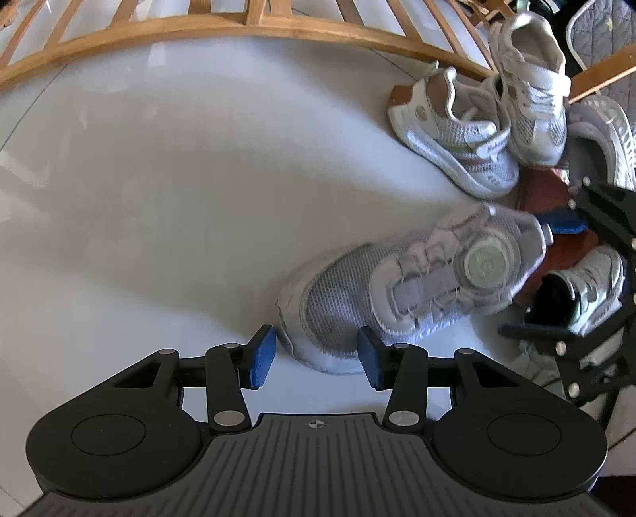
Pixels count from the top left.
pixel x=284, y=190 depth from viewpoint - 20.3 cm
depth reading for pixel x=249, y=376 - 9.4 cm
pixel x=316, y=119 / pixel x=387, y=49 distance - 9.2 cm
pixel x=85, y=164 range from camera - 16.0 cm
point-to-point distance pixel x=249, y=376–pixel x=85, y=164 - 19.4 cm
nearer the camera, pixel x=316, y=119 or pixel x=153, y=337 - pixel x=153, y=337
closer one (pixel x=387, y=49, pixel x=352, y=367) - pixel x=352, y=367
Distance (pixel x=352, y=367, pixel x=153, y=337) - 12.7 cm
